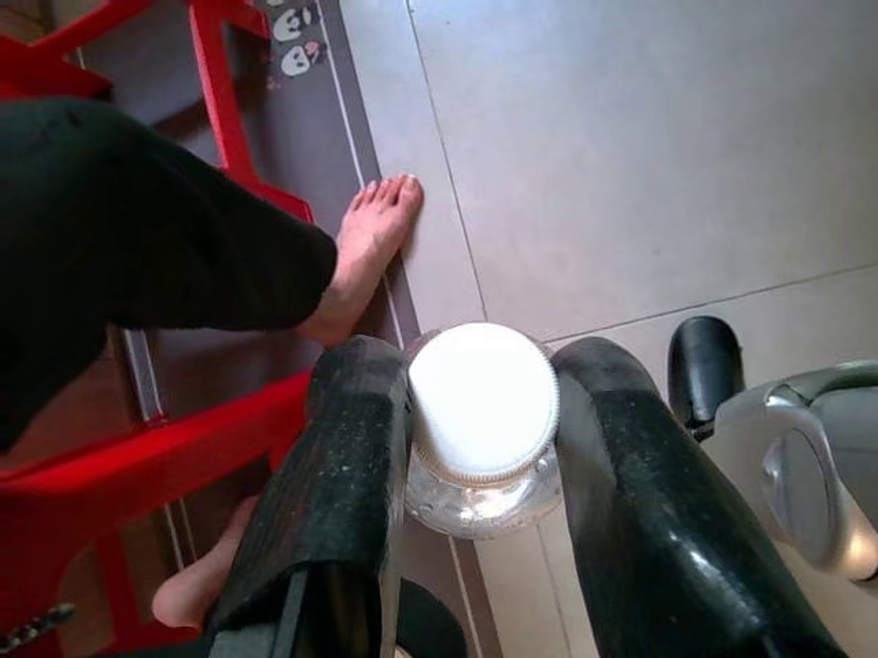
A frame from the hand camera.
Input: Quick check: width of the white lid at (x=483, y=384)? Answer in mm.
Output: 24 millimetres wide.
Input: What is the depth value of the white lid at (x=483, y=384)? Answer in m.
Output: Roughly 0.095 metres.
